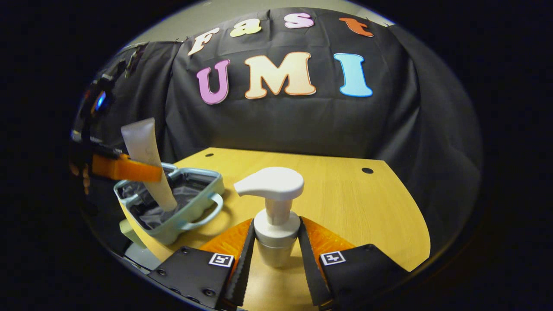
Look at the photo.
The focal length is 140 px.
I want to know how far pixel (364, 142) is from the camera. around 629 mm
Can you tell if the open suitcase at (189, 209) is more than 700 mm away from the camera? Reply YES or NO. NO
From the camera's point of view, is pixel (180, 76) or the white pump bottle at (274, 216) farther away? pixel (180, 76)
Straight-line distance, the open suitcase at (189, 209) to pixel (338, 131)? around 714 mm
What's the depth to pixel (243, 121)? around 756 mm
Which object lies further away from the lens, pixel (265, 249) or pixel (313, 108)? pixel (313, 108)
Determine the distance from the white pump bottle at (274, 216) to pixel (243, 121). around 738 mm
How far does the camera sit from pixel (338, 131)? around 645 mm
